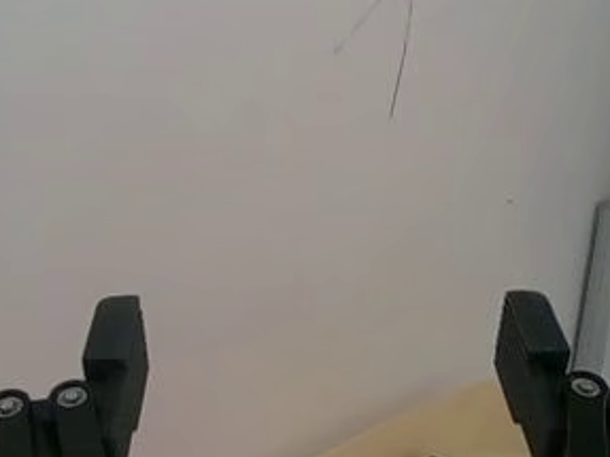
Between the spot at pixel column 379, row 326 and the spot at pixel column 158, row 100, the one that comes first in depth is the spot at pixel column 158, row 100.
Between the spot at pixel column 262, row 451 and the spot at pixel column 94, row 436, the one that comes first in depth is the spot at pixel column 94, row 436.
The range from the camera to the spot at pixel column 511, row 43 is seventy-four centimetres.
